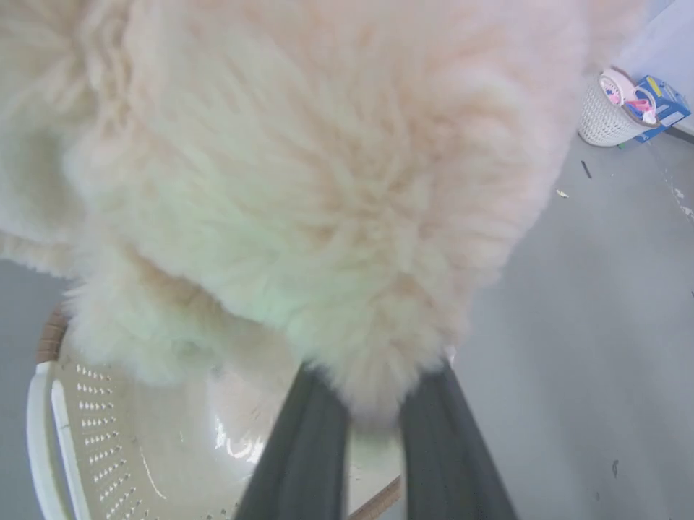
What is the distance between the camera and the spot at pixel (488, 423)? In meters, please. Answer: 0.546 meters
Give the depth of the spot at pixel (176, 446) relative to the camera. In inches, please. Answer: 14.5 inches
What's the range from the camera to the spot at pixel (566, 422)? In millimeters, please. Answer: 601 millimeters
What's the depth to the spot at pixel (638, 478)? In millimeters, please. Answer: 600 millimeters
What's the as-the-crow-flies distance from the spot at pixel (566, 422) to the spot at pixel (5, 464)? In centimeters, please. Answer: 77.3 centimeters
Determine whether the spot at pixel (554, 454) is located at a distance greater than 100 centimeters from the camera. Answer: no
